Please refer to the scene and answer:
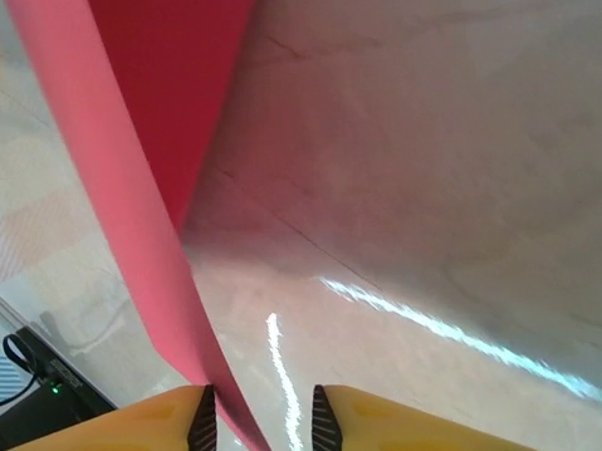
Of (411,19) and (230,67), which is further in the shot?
(230,67)

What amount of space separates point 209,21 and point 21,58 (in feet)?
0.35

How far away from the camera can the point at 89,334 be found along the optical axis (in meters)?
0.29

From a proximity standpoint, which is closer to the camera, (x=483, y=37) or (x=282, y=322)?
(x=483, y=37)

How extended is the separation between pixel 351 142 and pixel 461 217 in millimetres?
24

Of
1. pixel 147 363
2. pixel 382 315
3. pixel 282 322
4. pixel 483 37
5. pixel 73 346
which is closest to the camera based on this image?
pixel 483 37

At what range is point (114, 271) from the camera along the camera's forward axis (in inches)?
8.23

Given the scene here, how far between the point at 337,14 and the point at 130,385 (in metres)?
0.27

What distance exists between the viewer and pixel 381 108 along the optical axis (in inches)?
3.37

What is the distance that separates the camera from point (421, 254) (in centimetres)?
9.6

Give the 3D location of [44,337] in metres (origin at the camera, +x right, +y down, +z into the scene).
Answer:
(-0.224, 0.098, 0.412)

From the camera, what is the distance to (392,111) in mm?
84

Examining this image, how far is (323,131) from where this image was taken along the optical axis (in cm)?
9.6

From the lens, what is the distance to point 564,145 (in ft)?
0.23

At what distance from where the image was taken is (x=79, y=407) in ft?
1.25

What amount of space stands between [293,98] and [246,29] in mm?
16

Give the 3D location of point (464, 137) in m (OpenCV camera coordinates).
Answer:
(0.025, -0.014, 0.079)

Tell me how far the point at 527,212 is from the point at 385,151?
25 mm

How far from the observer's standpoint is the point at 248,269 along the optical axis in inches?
5.44

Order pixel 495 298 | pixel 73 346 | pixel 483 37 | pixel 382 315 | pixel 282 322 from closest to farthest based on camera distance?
pixel 483 37 < pixel 495 298 < pixel 382 315 < pixel 282 322 < pixel 73 346

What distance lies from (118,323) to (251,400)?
0.10 metres

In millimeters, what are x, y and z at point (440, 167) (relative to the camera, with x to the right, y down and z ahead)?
(23, -10, 84)

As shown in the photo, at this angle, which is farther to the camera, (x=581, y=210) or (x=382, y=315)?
(x=382, y=315)
